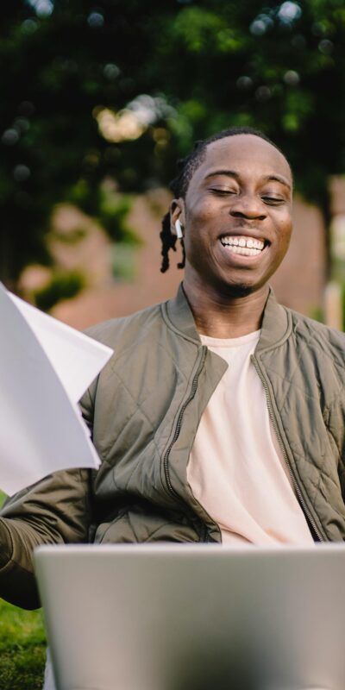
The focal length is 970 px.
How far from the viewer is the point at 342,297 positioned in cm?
1484

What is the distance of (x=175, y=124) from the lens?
1203 cm

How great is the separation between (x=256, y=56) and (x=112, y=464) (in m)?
10.3

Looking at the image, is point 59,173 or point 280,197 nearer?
point 280,197

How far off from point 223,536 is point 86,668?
0.72 m

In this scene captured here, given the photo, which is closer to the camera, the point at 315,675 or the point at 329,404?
the point at 315,675

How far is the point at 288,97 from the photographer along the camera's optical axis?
11.9m

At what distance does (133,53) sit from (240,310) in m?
12.4

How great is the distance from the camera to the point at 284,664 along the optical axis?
1.40 metres

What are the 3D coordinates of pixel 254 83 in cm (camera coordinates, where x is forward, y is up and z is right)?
(1244, 336, 105)

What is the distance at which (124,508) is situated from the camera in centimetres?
217

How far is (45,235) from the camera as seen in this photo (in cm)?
1684

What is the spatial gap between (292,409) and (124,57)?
12.7 meters

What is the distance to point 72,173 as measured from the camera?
1439 centimetres

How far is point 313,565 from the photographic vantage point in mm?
1302

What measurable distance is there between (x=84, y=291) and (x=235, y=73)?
656 cm

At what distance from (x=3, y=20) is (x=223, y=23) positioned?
4006mm

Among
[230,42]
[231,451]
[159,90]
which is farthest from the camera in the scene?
[159,90]

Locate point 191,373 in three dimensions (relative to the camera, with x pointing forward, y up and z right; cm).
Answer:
(219, -6, 4)

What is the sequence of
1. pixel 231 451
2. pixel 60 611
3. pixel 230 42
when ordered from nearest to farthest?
pixel 60 611 → pixel 231 451 → pixel 230 42

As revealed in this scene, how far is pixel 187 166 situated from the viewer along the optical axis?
2.51 m

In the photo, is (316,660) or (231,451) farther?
(231,451)

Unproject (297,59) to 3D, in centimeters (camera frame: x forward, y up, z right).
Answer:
(1197, 352, 154)
